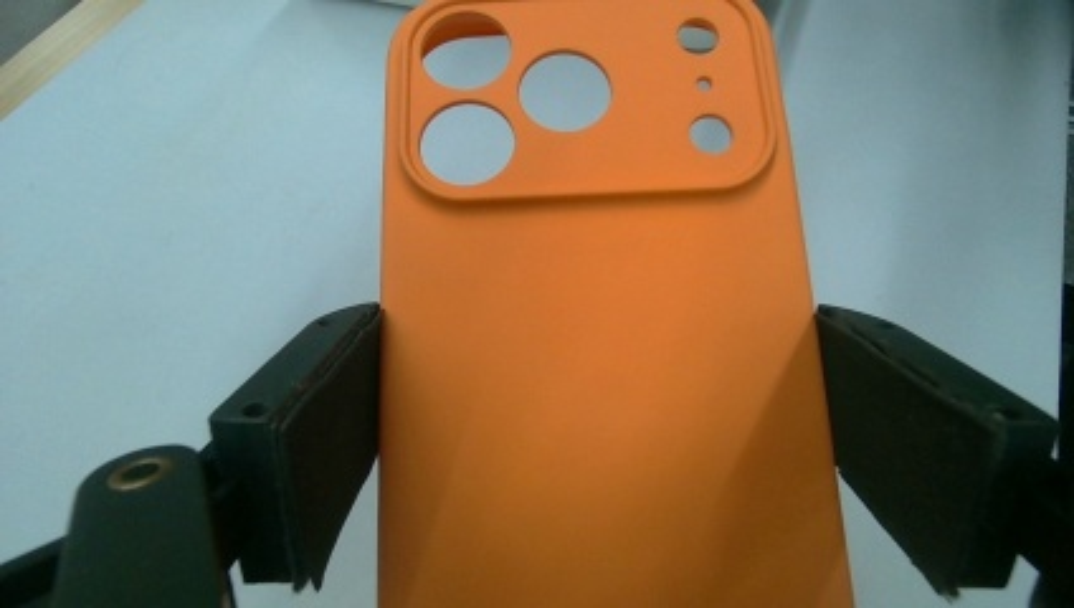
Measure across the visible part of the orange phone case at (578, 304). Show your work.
Physical size ≈ 6.6 cm
Edge pixels: (383, 304), (811, 304)
Apparent size = 811 - 383 = 428 px
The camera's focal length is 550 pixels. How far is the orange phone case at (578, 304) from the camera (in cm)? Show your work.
Distance from the camera = focal length * physical size / apparent size = 550 * 6.6 / 428 = 8.5 cm
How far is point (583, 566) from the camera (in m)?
0.07
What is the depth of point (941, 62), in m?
0.24
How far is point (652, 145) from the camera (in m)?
0.09
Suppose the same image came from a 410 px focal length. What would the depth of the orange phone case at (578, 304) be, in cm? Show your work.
Distance from the camera = focal length * physical size / apparent size = 410 * 6.6 / 428 = 6.3 cm
